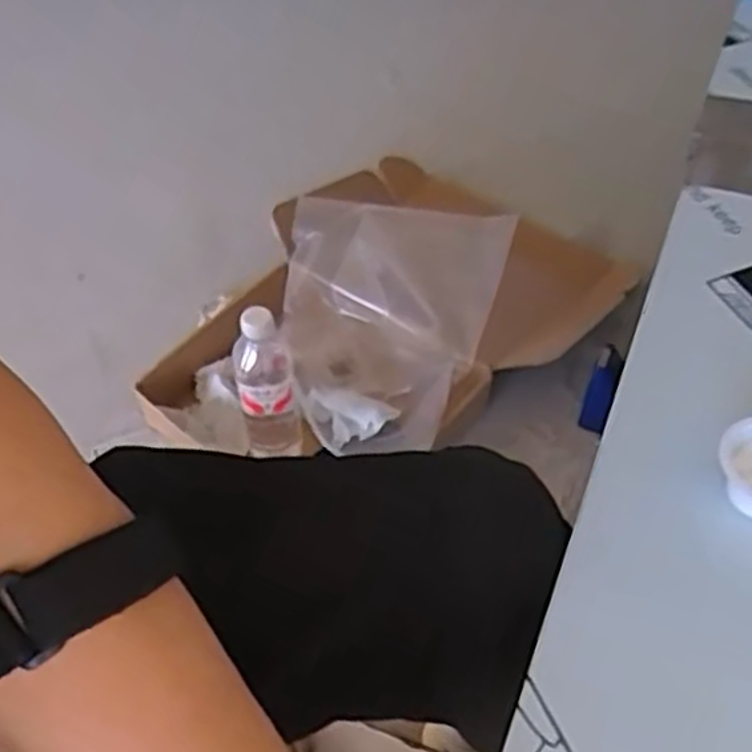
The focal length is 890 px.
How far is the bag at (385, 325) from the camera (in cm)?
108.2
